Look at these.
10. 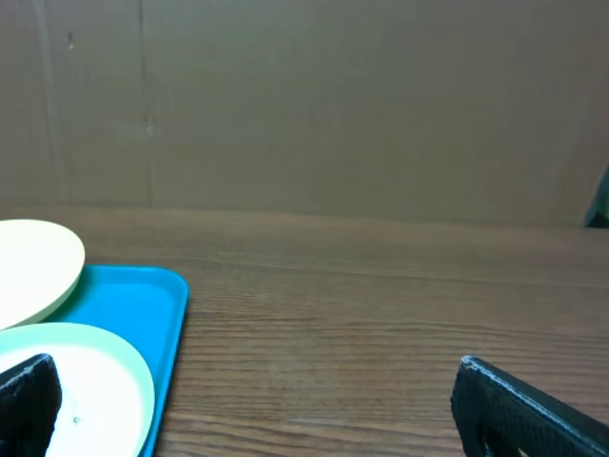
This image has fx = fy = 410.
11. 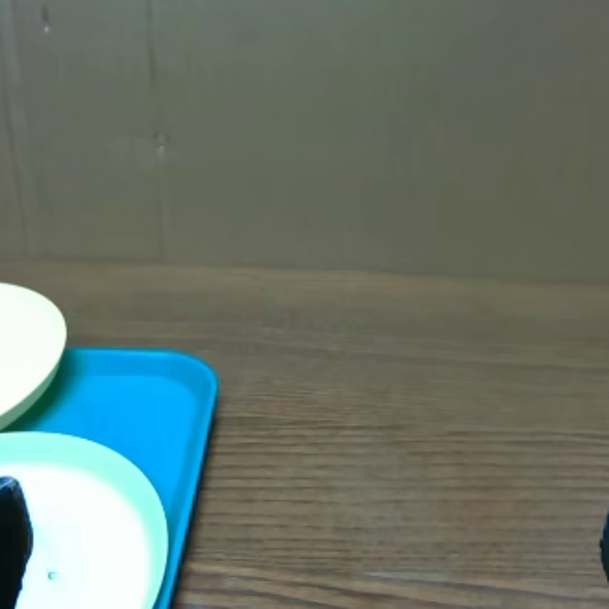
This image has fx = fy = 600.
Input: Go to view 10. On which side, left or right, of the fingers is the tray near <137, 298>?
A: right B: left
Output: B
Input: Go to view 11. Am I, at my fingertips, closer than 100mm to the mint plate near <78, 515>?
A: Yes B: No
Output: B
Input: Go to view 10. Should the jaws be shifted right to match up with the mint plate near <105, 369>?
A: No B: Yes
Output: A
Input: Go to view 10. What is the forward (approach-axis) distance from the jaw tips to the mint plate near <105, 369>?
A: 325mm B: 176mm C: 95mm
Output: B
